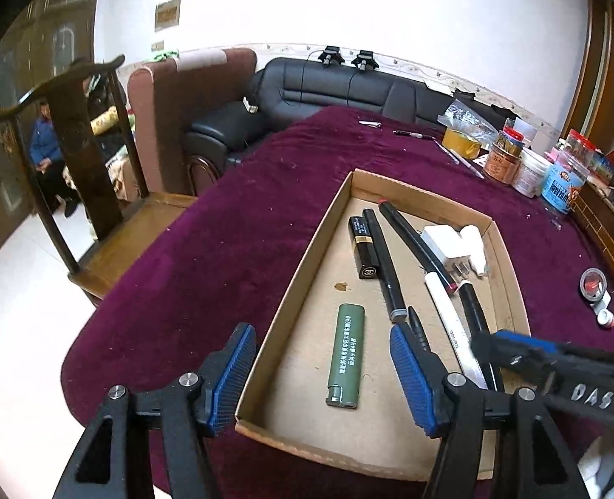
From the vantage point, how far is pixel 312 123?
53.7cm

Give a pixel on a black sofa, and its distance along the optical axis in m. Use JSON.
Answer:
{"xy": [340, 85], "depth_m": 1.306}

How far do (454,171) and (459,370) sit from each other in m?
0.437

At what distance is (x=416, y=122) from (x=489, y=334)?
1494 mm

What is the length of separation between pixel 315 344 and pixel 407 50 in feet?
5.943

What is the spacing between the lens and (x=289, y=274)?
22.9 centimetres

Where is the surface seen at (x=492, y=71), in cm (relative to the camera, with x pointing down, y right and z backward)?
(-121.1, 119.5, -108.9)

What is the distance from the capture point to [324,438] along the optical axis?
0.132 metres

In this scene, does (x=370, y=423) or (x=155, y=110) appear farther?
(x=155, y=110)

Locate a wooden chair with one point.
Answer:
(77, 153)

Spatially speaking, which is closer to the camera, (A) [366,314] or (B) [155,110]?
(A) [366,314]

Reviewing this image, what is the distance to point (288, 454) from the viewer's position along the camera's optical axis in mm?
120

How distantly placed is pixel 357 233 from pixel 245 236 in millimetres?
110

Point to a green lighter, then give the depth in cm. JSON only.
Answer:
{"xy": [345, 355], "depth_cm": 16.5}

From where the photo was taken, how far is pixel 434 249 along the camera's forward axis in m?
0.246

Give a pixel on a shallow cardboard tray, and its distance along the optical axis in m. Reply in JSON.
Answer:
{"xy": [301, 267], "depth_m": 0.193}

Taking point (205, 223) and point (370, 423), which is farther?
point (205, 223)

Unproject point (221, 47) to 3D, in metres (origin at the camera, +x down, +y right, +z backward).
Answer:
(-1.502, -0.655, -1.431)

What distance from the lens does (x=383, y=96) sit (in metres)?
1.284

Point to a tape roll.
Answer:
[592, 284]

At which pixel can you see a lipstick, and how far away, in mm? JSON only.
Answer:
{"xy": [363, 246], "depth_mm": 241}

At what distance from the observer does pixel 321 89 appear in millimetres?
1340

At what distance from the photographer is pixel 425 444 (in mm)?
127
